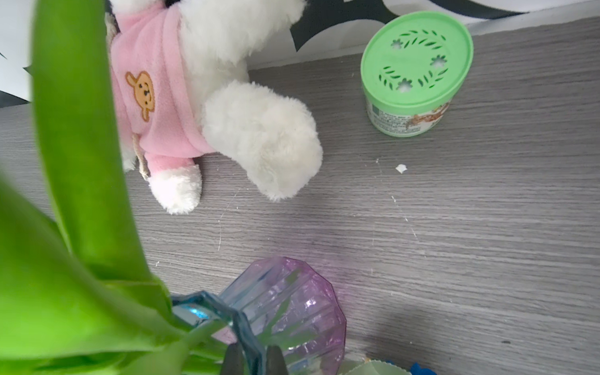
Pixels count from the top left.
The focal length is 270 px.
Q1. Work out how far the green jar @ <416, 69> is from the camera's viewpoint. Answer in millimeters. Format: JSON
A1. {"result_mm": 197}

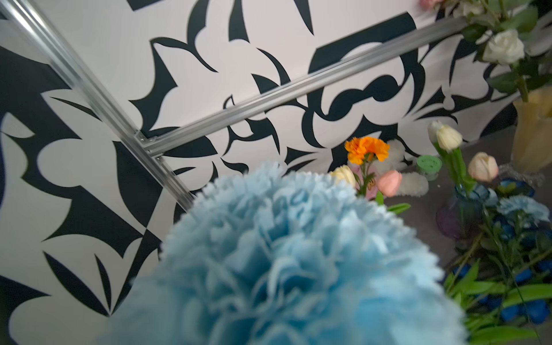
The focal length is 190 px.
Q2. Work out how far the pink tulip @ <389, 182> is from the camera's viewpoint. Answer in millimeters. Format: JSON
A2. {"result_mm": 313}

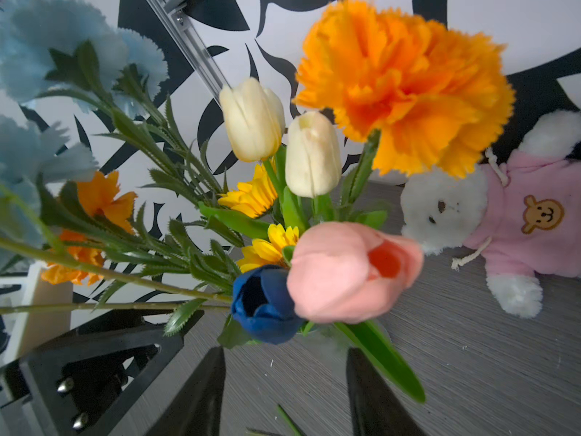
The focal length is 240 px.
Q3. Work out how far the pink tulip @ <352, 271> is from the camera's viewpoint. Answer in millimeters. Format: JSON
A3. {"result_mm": 65}

